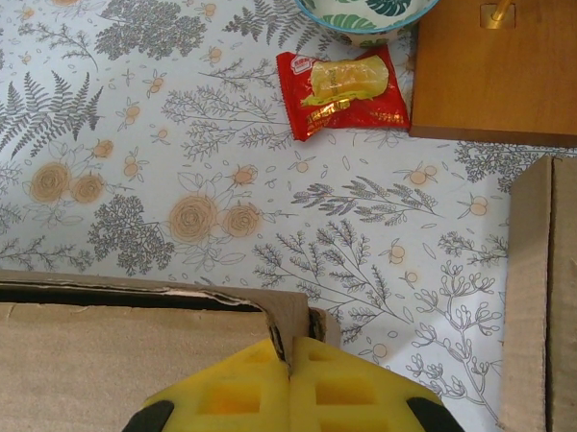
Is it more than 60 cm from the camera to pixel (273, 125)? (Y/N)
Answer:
N.
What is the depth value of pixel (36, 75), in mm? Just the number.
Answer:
383
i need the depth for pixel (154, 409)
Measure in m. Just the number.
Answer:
0.061
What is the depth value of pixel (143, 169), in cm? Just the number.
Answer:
32.6
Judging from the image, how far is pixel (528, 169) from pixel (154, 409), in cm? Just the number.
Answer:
25.7
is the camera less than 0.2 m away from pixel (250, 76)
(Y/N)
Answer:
N.
